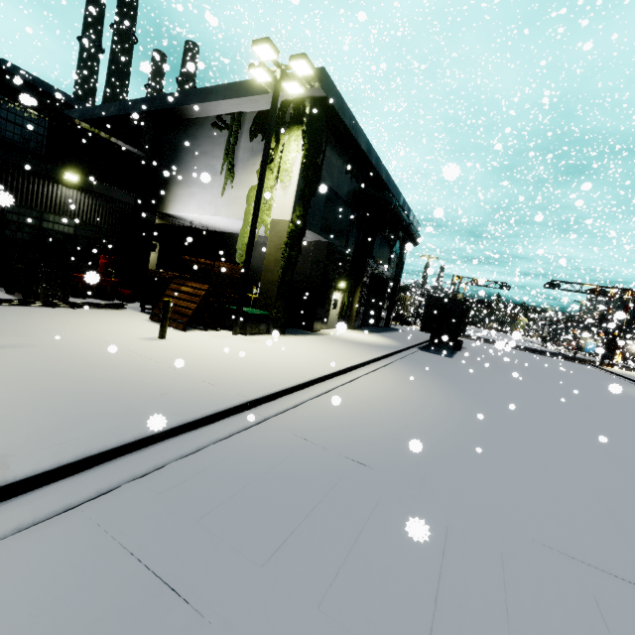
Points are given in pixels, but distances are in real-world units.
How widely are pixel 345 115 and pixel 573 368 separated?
97.4 feet

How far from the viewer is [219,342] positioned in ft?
33.8

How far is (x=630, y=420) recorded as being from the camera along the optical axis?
38.6 ft

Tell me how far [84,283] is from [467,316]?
26552 mm

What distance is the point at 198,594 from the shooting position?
2.46 metres

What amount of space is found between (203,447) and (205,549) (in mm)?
1731

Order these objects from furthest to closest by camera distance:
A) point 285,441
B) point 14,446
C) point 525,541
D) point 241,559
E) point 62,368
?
point 62,368, point 285,441, point 525,541, point 14,446, point 241,559

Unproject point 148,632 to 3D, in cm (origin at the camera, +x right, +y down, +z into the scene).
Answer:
(-115, 214, 216)

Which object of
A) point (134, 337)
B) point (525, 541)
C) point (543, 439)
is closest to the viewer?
point (525, 541)

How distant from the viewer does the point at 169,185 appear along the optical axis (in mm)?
17453

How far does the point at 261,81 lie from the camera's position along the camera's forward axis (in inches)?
478

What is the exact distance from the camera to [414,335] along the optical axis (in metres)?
27.8

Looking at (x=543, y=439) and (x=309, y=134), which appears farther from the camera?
(x=309, y=134)

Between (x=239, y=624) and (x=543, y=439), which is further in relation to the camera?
(x=543, y=439)

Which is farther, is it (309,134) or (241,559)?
(309,134)

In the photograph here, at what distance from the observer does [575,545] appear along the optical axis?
3.94 m

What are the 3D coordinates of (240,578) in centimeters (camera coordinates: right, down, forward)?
(-64, 219, 266)

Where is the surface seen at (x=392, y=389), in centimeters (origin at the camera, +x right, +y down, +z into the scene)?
(228, 219, 965)

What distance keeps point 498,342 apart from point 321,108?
13850 mm

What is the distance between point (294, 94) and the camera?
42.5ft

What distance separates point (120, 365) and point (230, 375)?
7.18 ft

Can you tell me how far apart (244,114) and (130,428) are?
15.6 m

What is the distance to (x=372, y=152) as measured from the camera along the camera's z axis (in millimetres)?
17672
